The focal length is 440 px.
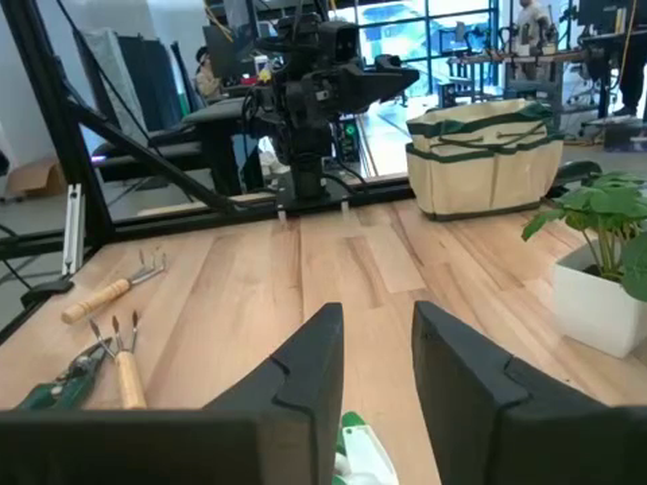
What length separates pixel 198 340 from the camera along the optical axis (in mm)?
439

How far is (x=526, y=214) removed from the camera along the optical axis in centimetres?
61.9

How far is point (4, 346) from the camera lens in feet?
1.58

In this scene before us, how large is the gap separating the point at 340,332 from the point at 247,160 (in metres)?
1.37

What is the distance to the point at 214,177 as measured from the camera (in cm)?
124.2

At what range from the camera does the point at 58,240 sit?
2.493 ft

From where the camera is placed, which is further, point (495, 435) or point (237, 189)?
point (237, 189)

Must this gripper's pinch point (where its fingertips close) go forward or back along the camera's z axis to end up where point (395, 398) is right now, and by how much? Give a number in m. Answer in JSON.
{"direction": "forward", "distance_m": 0.219}

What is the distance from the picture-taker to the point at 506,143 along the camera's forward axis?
0.57m

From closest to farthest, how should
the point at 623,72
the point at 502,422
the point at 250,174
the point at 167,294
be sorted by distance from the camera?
the point at 502,422 < the point at 167,294 < the point at 250,174 < the point at 623,72

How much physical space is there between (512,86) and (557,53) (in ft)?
1.61

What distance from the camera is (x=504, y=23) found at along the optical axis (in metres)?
4.29

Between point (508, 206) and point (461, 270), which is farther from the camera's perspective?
point (508, 206)

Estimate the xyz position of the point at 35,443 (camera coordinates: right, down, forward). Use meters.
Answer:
(-0.023, 0.016, 0.036)

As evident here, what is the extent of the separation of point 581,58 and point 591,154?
1003mm

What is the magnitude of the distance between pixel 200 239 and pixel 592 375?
57.2 centimetres

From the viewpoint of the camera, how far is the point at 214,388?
0.37 meters

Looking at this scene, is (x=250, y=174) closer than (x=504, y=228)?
No

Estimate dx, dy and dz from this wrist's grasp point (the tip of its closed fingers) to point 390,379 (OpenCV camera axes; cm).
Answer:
(3.9, 9.0, 23.9)

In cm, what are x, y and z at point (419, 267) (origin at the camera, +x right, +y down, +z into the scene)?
(11.5, 3.0, 51.7)

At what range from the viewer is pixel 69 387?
1.234 feet

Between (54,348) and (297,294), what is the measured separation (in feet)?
0.85

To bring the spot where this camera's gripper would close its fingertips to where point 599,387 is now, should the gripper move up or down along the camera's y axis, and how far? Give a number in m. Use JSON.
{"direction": "down", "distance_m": 0.086}

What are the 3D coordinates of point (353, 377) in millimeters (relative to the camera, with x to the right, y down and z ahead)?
(25, 110, 355)

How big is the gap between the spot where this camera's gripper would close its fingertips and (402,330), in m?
0.31

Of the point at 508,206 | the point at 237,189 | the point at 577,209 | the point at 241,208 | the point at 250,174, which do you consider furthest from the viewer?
the point at 250,174

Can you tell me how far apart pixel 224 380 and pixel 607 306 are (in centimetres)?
31.0
